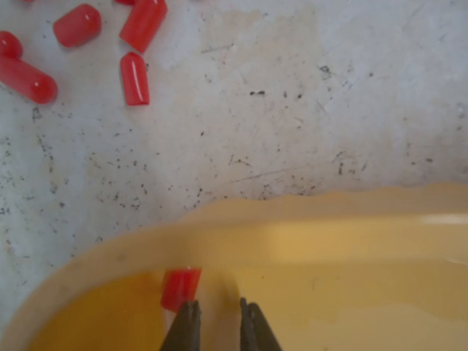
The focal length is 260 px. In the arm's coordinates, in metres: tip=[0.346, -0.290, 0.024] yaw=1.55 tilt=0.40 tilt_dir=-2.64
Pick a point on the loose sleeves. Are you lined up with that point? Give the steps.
Loose sleeves: pixel (142, 20)
Going straight down, the gripper lands at: (213, 291)
Error right in the image ≈ -0.023 m
Error up in the image ≈ 0.096 m
Image right, in the arm's axes = (cos(yaw), sin(yaw)) = (cos(1.55), sin(1.55)) = (0.021, 1.000)
Image up, in the arm's axes = (-sin(yaw), cos(yaw)) = (-1.000, 0.021)
Move = error right × image right + error up × image up = -0.023 × (0.021, 1.000) + 0.096 × (-1.000, 0.021) = (-0.096, -0.021) m
Target = tip + move = (0.346, -0.290) + (-0.096, -0.021) = (0.250, -0.311) m
Length of the move = √((-0.096)² + (-0.021)²) = 0.098 m
Lined up (within 0.02 m)? 0.098 ≥ 0.02, so no
